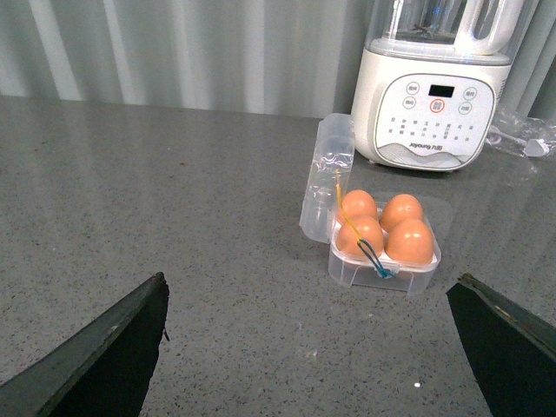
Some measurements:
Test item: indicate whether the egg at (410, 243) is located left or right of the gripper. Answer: right
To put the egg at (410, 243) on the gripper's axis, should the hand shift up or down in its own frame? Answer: down
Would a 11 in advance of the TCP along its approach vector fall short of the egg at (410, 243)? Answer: no
